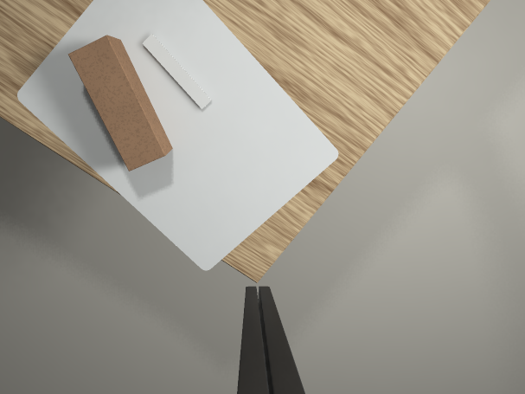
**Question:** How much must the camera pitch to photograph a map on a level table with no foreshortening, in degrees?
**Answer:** 18

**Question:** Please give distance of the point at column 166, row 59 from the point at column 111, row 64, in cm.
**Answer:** 6.4

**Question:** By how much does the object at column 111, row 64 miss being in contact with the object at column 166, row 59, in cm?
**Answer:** 2.0

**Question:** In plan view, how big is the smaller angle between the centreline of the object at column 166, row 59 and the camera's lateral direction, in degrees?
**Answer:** 49

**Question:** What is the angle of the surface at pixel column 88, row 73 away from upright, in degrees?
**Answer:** 90

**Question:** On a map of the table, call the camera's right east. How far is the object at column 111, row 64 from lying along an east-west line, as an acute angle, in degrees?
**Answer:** 68

